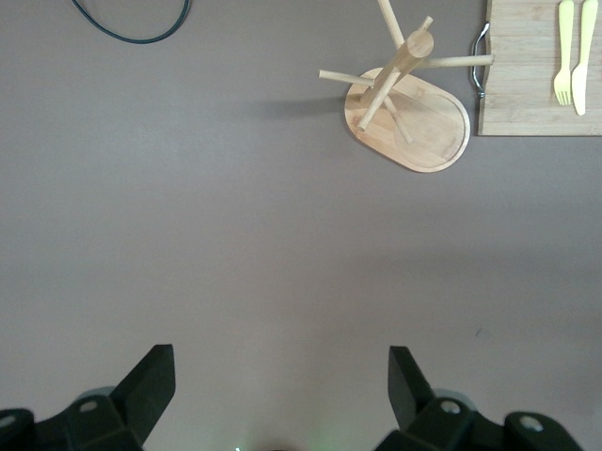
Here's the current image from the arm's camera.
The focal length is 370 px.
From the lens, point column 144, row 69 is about 60.4 cm away.
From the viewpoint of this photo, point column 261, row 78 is 60.6 cm away.
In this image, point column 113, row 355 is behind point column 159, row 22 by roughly 9.7 cm.
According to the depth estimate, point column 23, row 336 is 68.3 cm from the camera.
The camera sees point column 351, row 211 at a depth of 64.2 cm.
